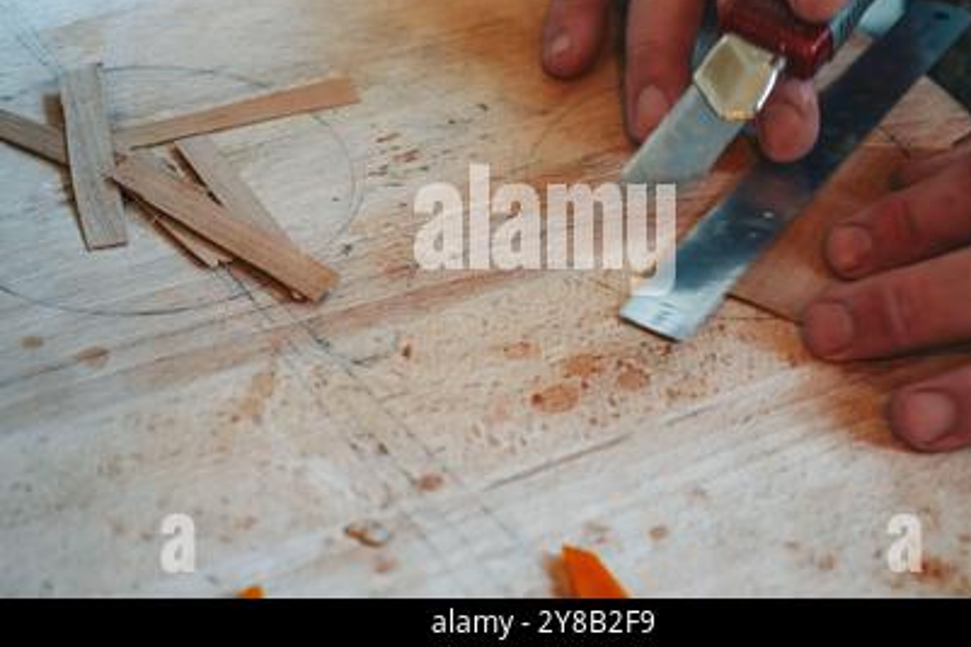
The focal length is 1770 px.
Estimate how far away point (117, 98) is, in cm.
64.3
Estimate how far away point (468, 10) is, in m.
0.69
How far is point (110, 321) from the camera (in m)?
0.57
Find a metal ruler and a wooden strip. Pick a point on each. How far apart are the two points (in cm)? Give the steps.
Metal ruler: at (793, 180), depth ≈ 62.2 cm
Wooden strip: at (243, 112), depth ≈ 63.6 cm
Difference across the image ≈ 19.7 cm
Depth difference = 63.6 - 62.2 = 1.4 cm
Straight-line distance = √(difference across the image² + depth difference²) = √(19.7² + 1.4²) = 19.7 cm
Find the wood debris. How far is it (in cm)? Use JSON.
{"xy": [226, 228], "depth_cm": 59.0}
